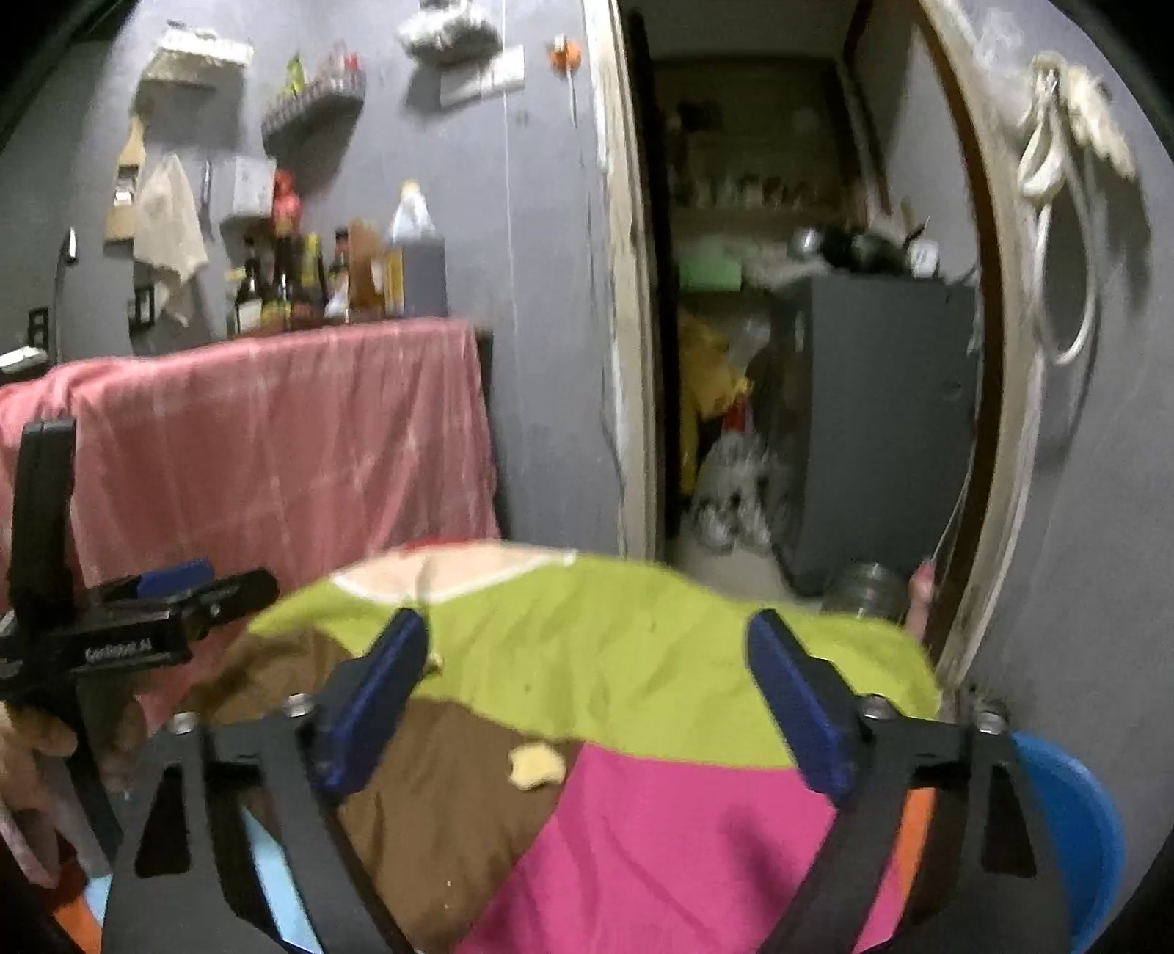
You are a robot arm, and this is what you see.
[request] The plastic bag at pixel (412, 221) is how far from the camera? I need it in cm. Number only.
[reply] 55.7
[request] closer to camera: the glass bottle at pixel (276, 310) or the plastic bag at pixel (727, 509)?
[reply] glass bottle
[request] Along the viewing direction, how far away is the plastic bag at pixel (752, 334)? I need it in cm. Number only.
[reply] 161.4
